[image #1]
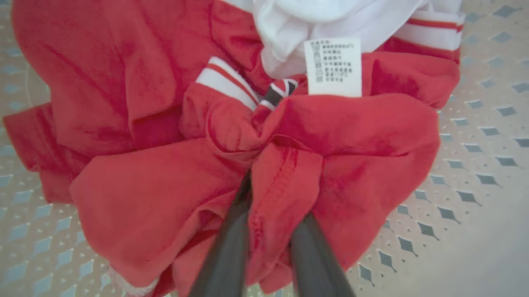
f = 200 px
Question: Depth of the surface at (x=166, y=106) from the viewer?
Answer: 12 centimeters.

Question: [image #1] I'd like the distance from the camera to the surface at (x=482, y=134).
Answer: 9 centimeters.

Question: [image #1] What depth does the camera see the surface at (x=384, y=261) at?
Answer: 9 centimeters.

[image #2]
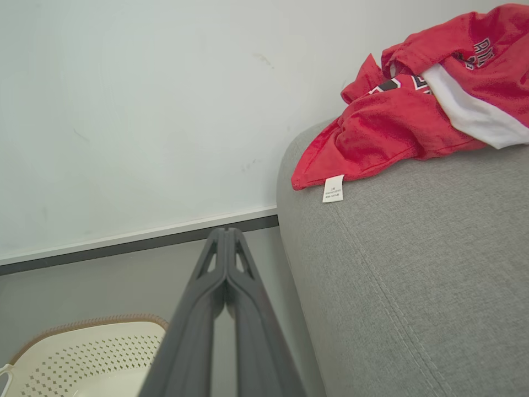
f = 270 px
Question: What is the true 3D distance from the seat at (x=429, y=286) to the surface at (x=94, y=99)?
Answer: 64 centimeters.

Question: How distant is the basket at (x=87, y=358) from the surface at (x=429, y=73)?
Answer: 68 centimeters.

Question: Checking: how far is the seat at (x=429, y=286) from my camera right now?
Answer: 21 centimeters.

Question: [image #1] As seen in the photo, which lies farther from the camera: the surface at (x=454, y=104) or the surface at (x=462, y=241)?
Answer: The surface at (x=454, y=104).

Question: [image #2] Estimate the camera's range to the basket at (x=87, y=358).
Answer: 44 centimeters.

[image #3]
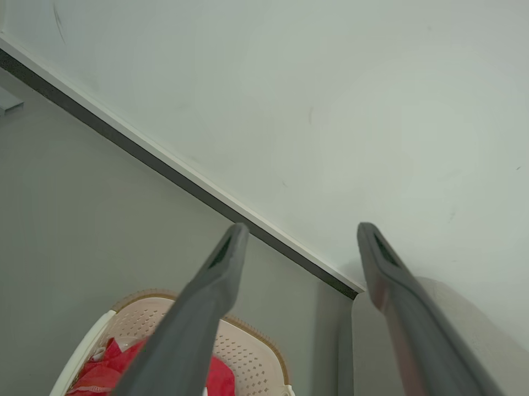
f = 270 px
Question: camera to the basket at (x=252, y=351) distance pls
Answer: 46 centimeters.

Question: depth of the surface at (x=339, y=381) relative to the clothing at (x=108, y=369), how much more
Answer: 21 centimeters.

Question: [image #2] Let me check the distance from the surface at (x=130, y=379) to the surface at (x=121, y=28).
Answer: 67 centimeters.

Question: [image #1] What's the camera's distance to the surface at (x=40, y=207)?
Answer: 11 centimeters.

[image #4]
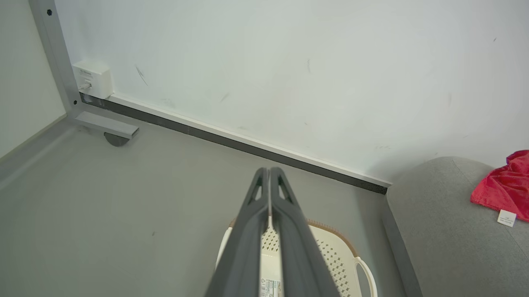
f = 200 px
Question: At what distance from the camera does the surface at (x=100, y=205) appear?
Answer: 49 centimeters.

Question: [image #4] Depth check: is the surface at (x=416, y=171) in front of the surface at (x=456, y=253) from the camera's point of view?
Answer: No.

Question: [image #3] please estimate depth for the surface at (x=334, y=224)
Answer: 71 centimeters.

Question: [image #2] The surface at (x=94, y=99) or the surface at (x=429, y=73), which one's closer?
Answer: The surface at (x=429, y=73).

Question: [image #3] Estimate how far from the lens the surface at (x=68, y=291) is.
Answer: 46 centimeters.

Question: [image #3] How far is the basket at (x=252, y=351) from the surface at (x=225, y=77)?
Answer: 51 centimeters.

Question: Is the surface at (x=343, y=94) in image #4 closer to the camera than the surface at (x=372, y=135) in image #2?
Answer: No.

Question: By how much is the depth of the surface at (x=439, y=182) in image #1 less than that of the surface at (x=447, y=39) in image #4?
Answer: 39 centimeters.

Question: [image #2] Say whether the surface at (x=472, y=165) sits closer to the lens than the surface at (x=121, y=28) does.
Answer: Yes.

